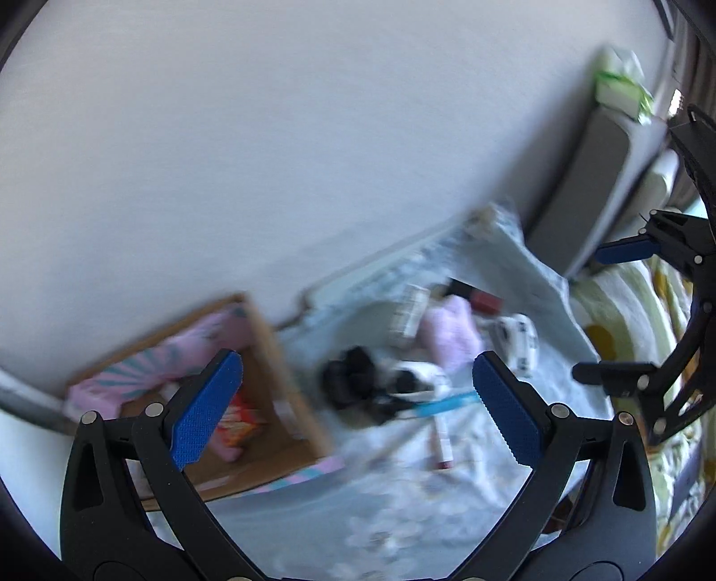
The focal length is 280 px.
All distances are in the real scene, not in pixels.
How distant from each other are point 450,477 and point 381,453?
7.7 centimetres

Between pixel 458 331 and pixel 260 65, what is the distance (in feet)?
0.920

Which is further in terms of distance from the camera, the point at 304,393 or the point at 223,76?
the point at 304,393

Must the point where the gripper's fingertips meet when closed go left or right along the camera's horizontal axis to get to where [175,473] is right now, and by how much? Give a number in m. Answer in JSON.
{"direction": "left", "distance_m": 0.041}

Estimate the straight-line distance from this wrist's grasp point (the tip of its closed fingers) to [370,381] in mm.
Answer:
129

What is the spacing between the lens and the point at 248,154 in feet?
0.469

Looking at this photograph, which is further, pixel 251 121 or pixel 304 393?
pixel 304 393

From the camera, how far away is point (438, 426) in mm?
248

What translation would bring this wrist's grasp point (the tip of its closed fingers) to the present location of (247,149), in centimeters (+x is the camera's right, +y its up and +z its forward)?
(-6.5, 11.6, 0.9)

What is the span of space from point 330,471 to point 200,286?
211 millimetres

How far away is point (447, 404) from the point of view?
9.68 inches

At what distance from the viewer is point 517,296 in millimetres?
318

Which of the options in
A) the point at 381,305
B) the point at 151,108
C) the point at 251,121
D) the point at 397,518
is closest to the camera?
the point at 151,108

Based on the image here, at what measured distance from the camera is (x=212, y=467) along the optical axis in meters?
0.220

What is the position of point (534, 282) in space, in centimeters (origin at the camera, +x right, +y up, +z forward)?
(22.5, 0.5, 30.1)

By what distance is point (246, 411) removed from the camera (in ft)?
0.776

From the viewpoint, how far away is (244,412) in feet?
0.770

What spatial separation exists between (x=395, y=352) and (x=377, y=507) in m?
0.170

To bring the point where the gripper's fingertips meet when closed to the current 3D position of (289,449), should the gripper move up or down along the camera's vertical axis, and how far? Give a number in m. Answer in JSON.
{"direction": "down", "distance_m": 0.125}

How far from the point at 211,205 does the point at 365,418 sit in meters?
0.235

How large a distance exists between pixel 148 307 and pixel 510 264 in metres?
0.408

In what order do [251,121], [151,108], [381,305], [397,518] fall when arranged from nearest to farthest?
1. [151,108]
2. [251,121]
3. [397,518]
4. [381,305]

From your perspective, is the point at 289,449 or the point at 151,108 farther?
the point at 289,449

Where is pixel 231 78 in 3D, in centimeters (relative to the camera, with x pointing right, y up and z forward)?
(-6.6, 10.8, 10.1)

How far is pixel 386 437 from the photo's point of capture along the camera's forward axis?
0.246m

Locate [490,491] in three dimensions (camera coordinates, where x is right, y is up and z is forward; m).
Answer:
(0.136, -0.211, 0.199)

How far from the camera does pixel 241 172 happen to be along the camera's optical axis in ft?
0.493
